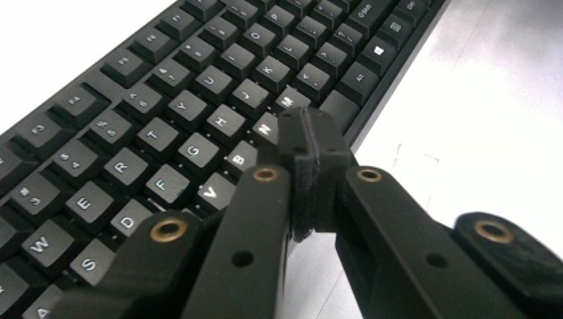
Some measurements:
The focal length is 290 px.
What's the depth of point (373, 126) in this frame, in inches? Around 6 in.
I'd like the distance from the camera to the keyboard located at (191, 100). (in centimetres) Around 13 cm.
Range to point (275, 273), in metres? Around 0.05 m.
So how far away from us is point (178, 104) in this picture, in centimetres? Around 13 cm.
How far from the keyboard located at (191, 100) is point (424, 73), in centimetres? Around 14 cm.
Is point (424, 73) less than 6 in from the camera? Nope.
